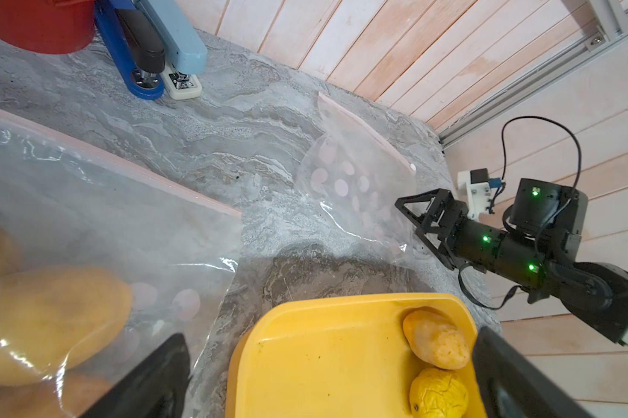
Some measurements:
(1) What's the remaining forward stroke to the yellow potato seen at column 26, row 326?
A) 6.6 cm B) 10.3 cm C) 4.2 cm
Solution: C
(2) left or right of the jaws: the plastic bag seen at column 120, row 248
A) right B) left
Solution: B
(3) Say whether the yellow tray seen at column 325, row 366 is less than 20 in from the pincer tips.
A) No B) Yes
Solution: B
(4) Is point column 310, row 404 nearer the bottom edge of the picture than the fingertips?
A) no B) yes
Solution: B
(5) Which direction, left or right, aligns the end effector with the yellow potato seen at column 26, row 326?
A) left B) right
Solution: A
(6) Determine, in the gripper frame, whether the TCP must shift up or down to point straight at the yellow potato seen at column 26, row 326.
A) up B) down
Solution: B
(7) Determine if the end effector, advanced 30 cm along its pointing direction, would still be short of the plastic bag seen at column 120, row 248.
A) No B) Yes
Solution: A
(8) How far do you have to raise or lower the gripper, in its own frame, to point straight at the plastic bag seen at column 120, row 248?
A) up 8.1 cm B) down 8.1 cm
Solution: B
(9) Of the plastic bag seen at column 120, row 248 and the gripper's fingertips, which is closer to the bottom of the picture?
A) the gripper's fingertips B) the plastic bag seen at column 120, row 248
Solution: A
